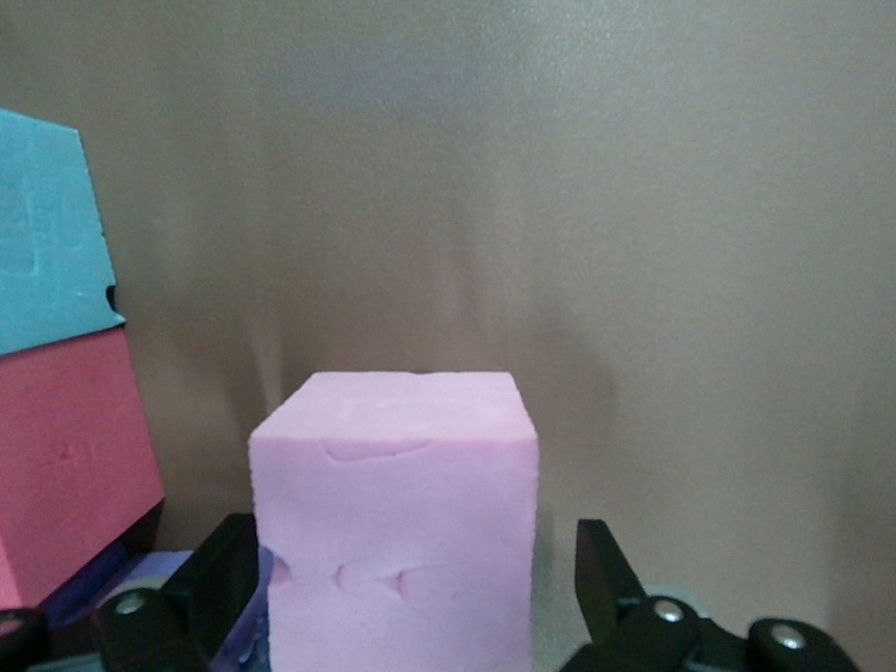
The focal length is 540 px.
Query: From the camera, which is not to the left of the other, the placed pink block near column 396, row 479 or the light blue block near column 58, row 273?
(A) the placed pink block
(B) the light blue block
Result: A
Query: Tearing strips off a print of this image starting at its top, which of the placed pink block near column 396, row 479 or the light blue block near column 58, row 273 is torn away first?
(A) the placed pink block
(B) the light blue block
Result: B
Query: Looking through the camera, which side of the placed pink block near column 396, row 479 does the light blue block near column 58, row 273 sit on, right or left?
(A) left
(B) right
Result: A
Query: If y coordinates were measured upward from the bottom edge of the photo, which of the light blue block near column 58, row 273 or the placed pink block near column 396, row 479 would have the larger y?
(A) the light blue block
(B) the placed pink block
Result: A
